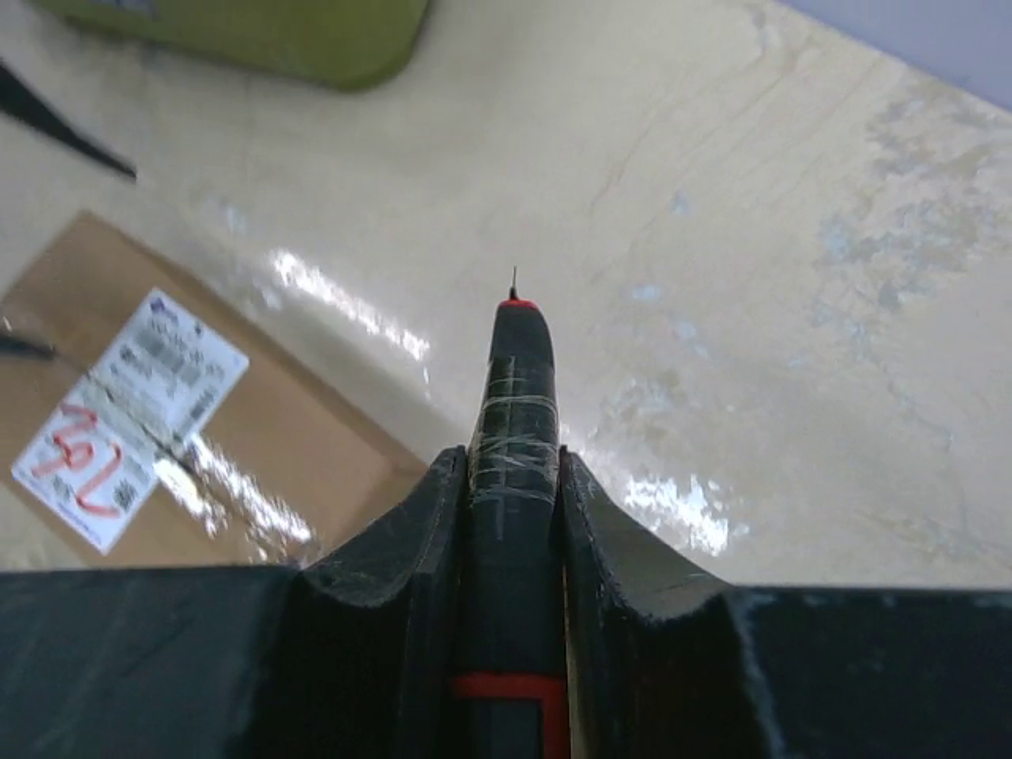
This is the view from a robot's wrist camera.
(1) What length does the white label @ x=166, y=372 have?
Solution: It measures roughly 12.8 centimeters.
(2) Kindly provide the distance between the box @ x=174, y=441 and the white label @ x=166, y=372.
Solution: About 4.0 centimeters, straight-line.
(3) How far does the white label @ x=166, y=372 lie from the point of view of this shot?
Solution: 34.7 centimeters.
